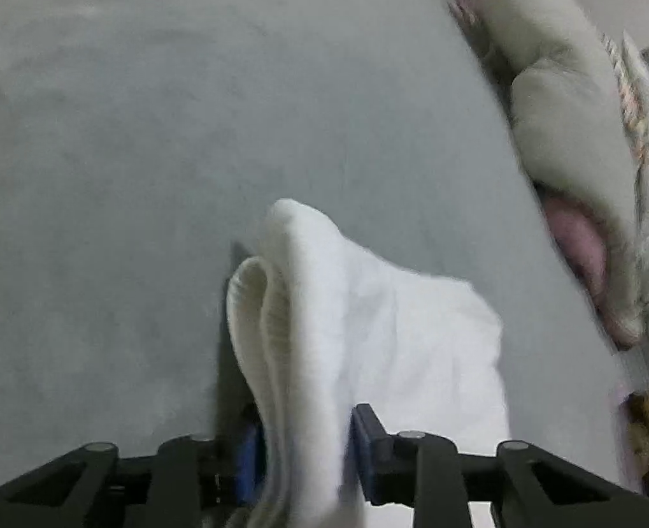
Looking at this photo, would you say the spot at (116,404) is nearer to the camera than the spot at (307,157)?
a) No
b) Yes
b) Yes
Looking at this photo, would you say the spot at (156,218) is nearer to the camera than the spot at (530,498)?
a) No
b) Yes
a) No
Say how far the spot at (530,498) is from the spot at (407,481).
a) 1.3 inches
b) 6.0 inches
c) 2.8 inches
a) 1.3 inches
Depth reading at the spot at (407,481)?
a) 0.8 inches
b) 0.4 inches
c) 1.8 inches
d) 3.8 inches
d) 3.8 inches
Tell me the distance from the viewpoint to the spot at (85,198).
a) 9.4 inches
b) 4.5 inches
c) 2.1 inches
b) 4.5 inches
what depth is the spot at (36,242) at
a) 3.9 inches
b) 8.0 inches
a) 3.9 inches
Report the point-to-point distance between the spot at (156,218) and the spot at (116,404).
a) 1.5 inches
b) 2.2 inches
b) 2.2 inches
